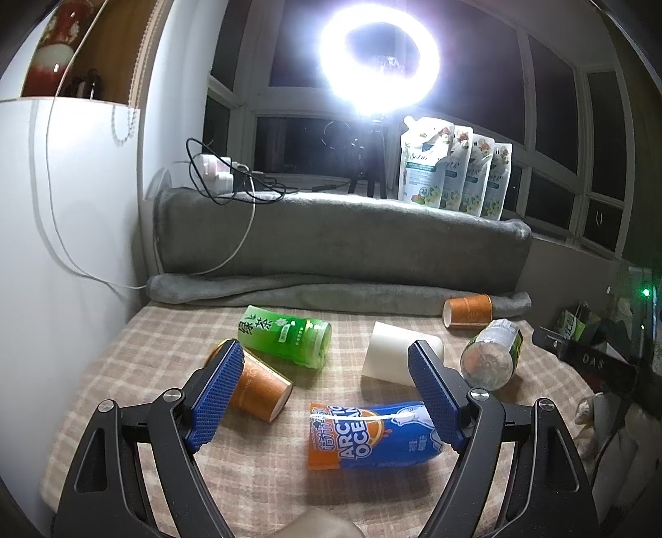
Input: How far does the spot at x=196, y=130 lie from the point of view of this shot?
Output: Its depth is about 22.9 inches.
Input: How far does the spot at x=357, y=145 lie from the point of view of this shot?
Output: Its depth is about 18.2 inches.
Input: How far does the spot at x=511, y=245 lie from the point of view of this shot?
Output: Its depth is about 18.2 inches.
